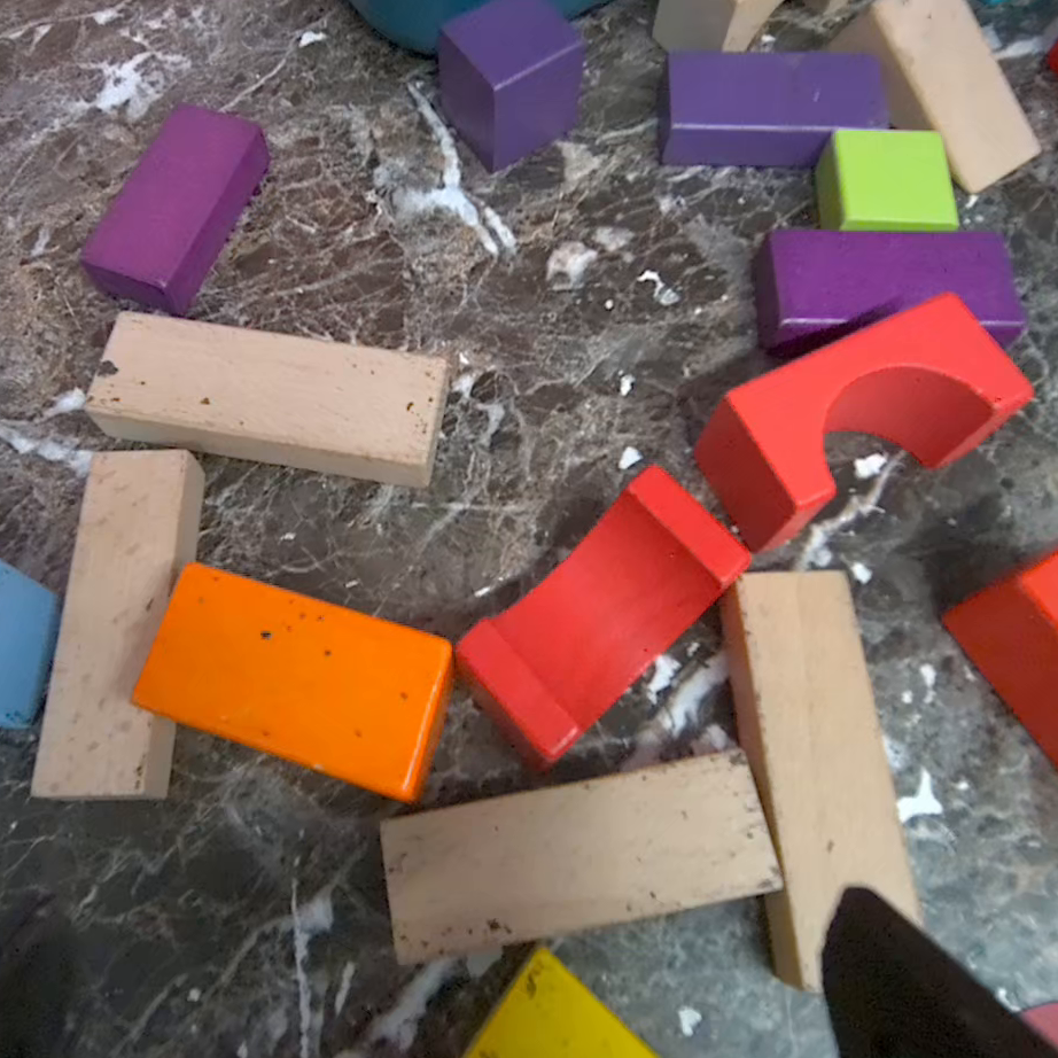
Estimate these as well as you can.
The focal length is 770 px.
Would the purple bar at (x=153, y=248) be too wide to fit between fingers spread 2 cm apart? Yep
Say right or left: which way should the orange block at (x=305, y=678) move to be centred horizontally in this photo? Right
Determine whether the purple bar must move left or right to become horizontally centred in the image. Right
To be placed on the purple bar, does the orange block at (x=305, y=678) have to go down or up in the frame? Up
